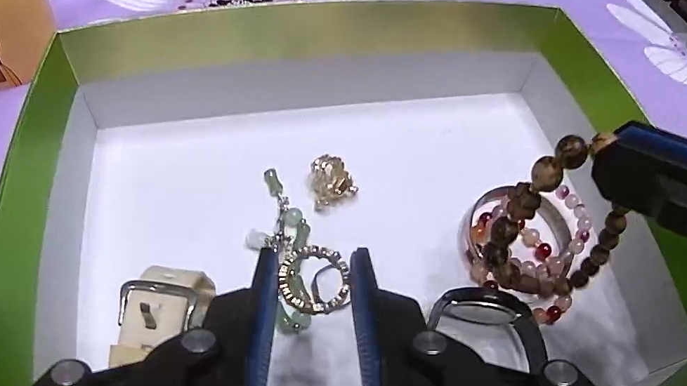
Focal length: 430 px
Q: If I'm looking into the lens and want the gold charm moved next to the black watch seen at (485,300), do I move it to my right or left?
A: left
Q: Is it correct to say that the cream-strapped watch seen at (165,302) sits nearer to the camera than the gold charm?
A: yes
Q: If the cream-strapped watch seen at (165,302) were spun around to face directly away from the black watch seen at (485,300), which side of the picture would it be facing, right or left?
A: left
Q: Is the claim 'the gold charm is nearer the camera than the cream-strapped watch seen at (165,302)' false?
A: yes
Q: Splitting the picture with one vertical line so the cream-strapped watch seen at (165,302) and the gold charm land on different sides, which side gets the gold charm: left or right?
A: right
